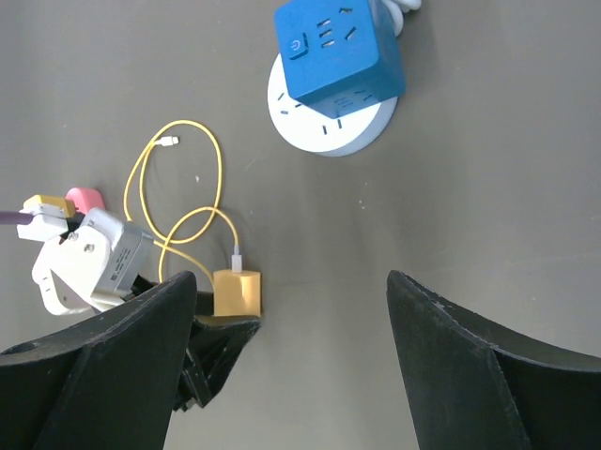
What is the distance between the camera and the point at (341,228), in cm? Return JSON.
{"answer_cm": 30}
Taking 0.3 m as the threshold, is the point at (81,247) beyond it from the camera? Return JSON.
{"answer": false}
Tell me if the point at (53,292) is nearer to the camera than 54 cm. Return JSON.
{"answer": true}
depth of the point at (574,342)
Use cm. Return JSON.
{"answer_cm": 23}
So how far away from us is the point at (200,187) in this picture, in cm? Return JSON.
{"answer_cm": 38}
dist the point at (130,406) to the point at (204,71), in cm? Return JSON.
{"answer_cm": 35}
